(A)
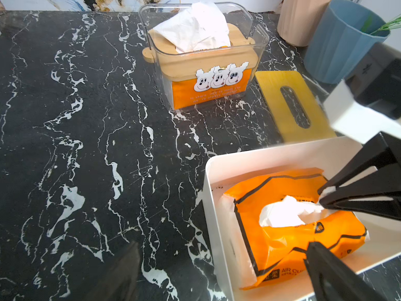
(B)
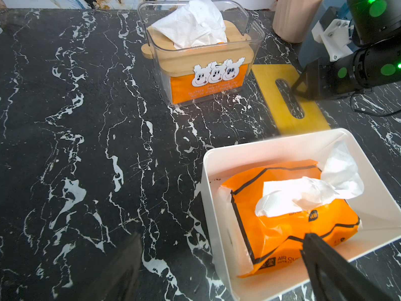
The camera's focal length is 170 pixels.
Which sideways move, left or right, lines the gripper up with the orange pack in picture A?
Right.
